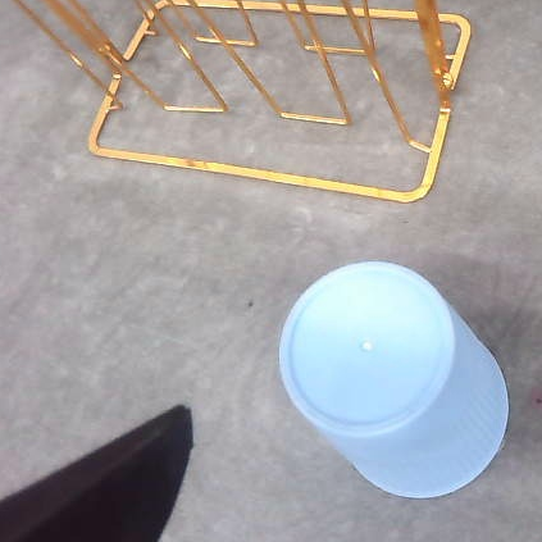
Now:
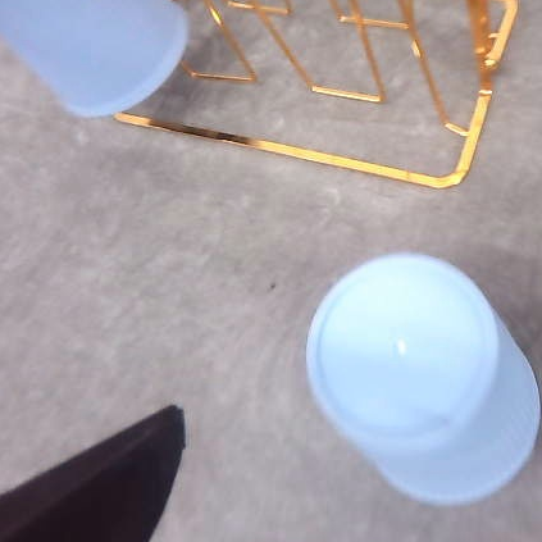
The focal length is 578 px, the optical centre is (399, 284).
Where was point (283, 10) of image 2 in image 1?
[250, 42]
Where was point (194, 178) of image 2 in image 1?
[170, 205]
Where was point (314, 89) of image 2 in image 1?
[283, 115]
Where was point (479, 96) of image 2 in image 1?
[440, 114]
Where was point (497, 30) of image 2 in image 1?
[453, 52]
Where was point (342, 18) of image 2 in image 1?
[306, 47]
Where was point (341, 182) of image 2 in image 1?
[312, 202]
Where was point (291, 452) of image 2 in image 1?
[275, 462]
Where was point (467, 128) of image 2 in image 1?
[429, 145]
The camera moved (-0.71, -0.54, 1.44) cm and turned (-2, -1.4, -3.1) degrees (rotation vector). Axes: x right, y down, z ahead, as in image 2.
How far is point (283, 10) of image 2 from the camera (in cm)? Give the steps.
In image 1: (250, 42)
Lens distortion: small
Corrected for the turn = (250, 42) rotated by (2, 1.4, 3.1) degrees = (277, 12)
Disparity in x = 277 - 283 = -6 px, too small to triangulate
Estimated depth: about 36.0 cm
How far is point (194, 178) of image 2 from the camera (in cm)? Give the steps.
In image 1: (170, 205)
Lens distortion: small
Corrected for the turn = (170, 205) rotated by (2, 1.4, 3.1) degrees = (190, 173)
Disparity in y = 173 - 178 = -5 px, too small to triangulate
Estimated depth: about 33.4 cm
